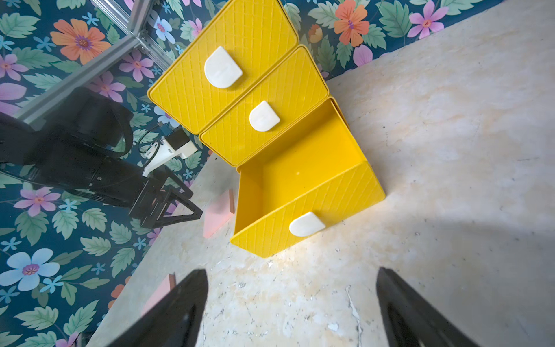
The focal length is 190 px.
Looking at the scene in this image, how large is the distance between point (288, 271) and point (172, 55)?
30.23 inches

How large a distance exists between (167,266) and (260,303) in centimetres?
32.0

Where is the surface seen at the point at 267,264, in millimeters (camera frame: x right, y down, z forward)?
(-26, 123, 269)

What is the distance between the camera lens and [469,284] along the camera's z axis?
145 mm

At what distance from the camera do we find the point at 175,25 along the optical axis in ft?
1.883

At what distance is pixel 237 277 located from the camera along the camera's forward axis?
29.0cm

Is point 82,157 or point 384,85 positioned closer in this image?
point 82,157

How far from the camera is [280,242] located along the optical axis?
0.253 meters

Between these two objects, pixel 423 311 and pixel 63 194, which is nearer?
pixel 423 311

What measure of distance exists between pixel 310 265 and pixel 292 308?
4.6 centimetres

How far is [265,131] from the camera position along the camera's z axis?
27.9 centimetres

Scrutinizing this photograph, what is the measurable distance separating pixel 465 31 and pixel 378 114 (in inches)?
6.86

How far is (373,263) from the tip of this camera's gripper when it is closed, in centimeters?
13.3

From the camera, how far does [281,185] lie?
0.340 metres

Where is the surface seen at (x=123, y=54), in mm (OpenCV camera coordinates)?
(-513, -335, 607)

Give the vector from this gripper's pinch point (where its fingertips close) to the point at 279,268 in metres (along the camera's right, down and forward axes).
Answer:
(-0.009, 0.070, 0.158)

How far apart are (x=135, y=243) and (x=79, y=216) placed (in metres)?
0.162

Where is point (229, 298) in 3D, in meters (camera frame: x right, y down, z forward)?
(-0.082, 0.172, 0.276)

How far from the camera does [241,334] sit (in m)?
0.232

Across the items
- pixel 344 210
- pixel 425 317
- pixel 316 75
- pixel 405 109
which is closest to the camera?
pixel 425 317

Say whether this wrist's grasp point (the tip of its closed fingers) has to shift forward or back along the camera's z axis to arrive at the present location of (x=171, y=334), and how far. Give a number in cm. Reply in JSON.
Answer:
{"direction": "back", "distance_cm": 2.1}

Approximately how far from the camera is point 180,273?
0.390 m

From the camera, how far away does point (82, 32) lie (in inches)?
22.01

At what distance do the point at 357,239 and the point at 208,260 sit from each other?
0.913 ft

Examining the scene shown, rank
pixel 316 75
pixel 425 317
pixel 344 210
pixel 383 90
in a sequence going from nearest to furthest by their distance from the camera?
pixel 425 317, pixel 344 210, pixel 316 75, pixel 383 90

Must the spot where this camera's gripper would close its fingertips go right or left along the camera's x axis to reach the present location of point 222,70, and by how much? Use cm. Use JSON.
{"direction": "left", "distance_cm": 7.4}

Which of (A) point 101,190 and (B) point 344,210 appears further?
(A) point 101,190
